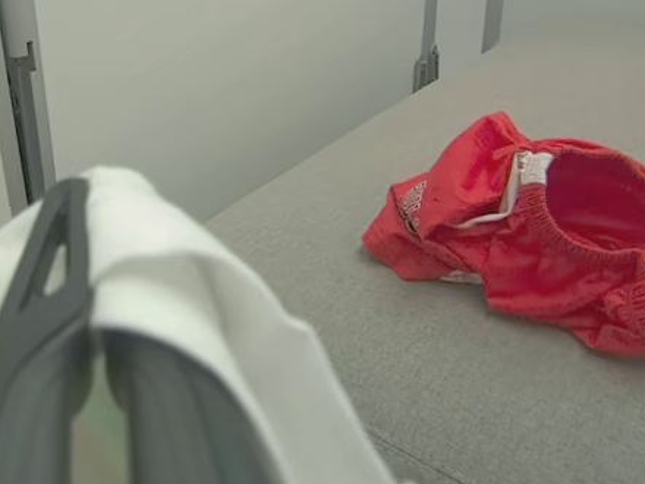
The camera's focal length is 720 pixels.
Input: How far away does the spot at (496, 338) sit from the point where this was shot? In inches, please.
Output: 21 inches
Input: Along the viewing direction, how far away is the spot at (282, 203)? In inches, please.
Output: 28 inches
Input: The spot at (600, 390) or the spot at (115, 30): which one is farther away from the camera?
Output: The spot at (115, 30)
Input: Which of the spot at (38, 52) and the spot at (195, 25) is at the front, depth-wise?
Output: The spot at (38, 52)
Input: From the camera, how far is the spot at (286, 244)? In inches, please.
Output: 25 inches
